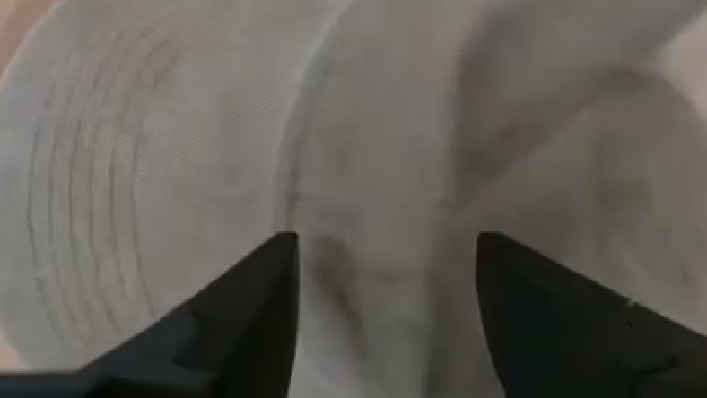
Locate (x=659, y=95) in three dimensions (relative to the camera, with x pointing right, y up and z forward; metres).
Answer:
(0.078, 0.026, 0.148)

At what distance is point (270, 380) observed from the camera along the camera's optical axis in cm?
8.0

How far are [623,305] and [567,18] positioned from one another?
0.272 ft

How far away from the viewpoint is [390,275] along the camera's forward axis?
138 millimetres

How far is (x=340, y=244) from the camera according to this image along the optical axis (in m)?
0.138

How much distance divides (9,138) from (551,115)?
13.8cm

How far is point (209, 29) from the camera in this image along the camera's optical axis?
0.462ft

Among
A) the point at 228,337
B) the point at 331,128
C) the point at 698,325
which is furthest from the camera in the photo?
the point at 698,325

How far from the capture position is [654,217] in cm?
15.2

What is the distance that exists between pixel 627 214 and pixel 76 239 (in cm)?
14.3

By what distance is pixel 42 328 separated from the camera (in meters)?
0.154

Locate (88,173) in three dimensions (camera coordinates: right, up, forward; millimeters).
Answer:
(-68, 7, 147)

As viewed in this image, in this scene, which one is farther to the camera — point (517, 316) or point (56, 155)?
point (56, 155)

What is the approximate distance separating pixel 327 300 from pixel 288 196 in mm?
26

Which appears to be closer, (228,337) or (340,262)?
(228,337)

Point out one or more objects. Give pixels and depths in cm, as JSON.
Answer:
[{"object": "crown", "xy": [478, 85], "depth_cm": 13.4}]

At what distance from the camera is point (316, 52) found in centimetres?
13.7

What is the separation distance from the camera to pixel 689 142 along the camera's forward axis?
150 mm
